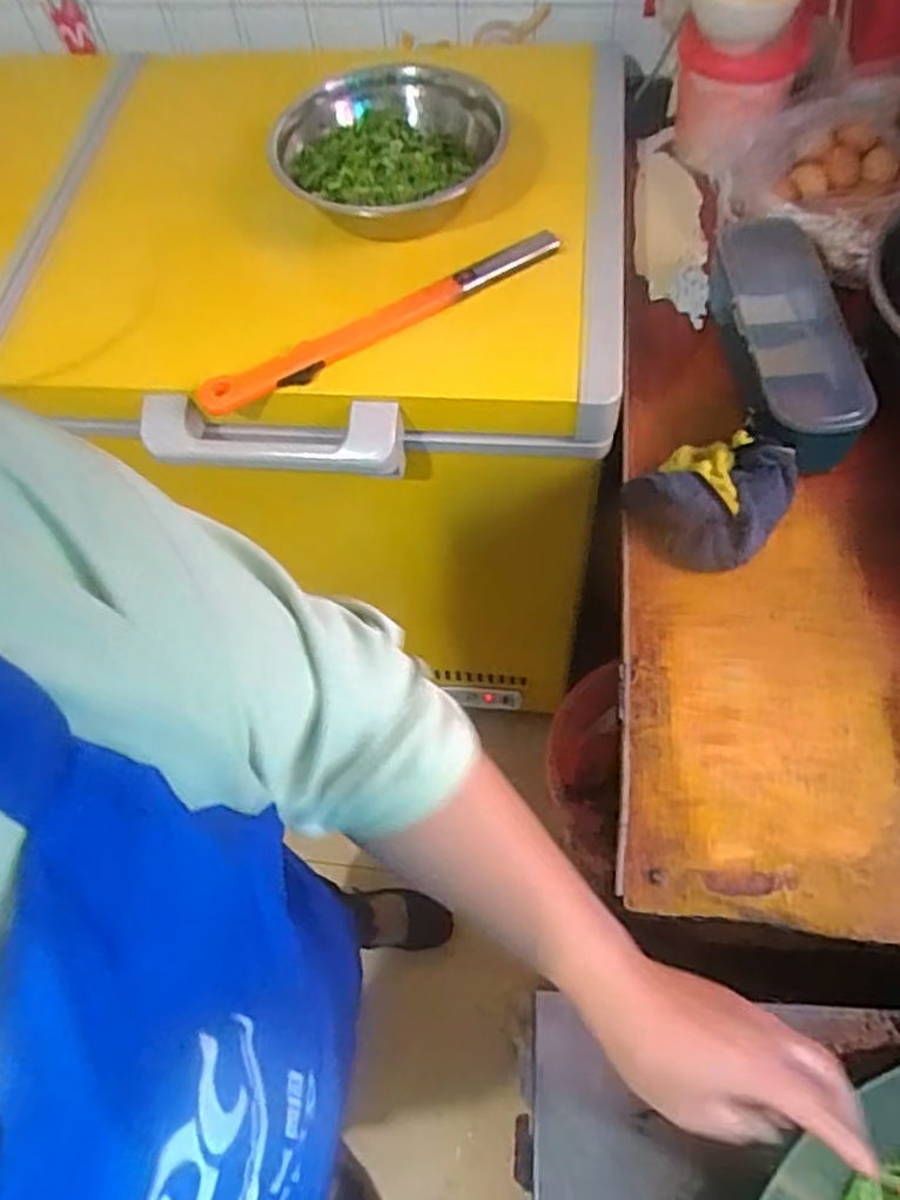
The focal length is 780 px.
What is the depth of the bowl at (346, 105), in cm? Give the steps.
Endpoints: (268, 149), (504, 149)
Physical span: about 25.0 cm
Span in the image = 504 - 268 = 236 px
Depth = focal length * physical span / span in the image = 780 * 25.0 / 236 = 82.6 cm
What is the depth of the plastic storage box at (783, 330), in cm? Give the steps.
Endpoints: (731, 223), (833, 468)
Physical span: about 25.7 cm
Span in the image = sqrt((833 - 731)^2 + (468 - 223)^2) = 265 px
Depth = focal length * physical span / span in the image = 780 * 25.7 / 265 = 75.6 cm
